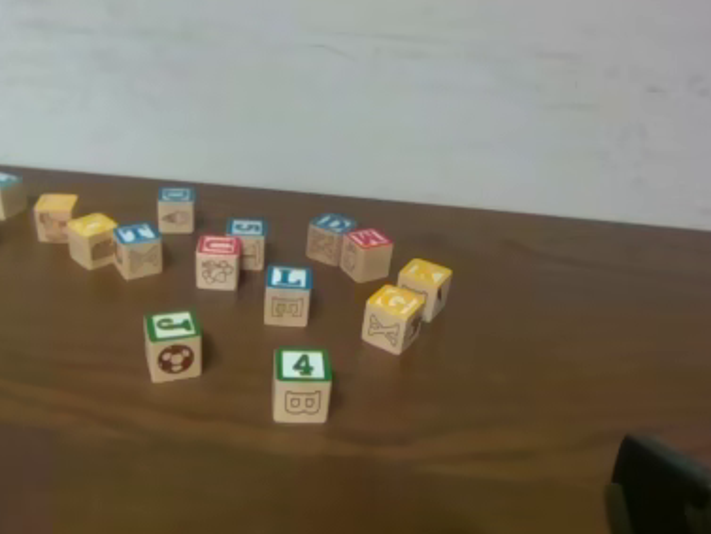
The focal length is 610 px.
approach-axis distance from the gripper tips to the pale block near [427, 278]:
12.6 inches
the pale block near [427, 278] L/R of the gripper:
right
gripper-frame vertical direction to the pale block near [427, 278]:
down
